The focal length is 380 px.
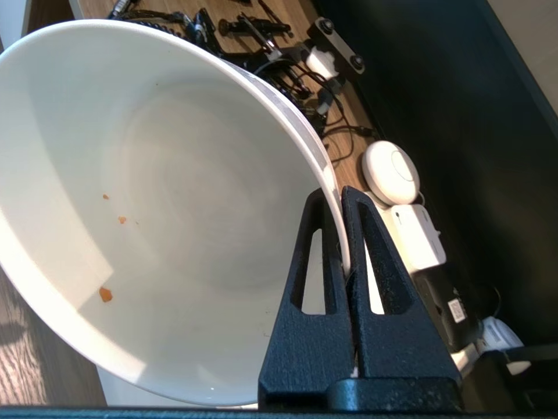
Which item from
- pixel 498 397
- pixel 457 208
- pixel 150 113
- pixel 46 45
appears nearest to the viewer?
pixel 46 45

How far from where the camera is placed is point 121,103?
14.6 cm

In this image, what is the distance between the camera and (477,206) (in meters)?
0.535

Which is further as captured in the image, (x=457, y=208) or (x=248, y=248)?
(x=457, y=208)

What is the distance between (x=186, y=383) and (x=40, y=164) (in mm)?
104

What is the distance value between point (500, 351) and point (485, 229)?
0.171m

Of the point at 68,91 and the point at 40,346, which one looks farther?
the point at 40,346

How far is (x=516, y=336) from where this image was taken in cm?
50.4

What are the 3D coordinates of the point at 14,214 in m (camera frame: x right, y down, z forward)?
(-0.099, 0.002, 0.148)

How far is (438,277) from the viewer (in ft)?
1.572

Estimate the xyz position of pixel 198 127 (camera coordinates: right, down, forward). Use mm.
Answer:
(-33, -33, 156)

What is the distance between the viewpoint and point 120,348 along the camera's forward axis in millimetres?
163

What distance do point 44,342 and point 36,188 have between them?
567mm

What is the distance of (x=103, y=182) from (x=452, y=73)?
535mm

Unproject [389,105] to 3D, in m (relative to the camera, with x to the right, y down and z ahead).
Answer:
(0.188, -0.177, 0.623)

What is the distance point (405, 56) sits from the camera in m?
0.596

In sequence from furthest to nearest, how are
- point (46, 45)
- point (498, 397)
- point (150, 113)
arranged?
1. point (498, 397)
2. point (150, 113)
3. point (46, 45)

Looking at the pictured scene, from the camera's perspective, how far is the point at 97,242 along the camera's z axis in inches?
6.85

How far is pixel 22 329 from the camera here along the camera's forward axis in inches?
23.51

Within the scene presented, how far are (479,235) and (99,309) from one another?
20.82 inches

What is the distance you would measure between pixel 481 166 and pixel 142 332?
1.704 feet

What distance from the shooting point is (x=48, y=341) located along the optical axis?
0.609 m

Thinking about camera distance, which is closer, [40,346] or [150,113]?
[150,113]
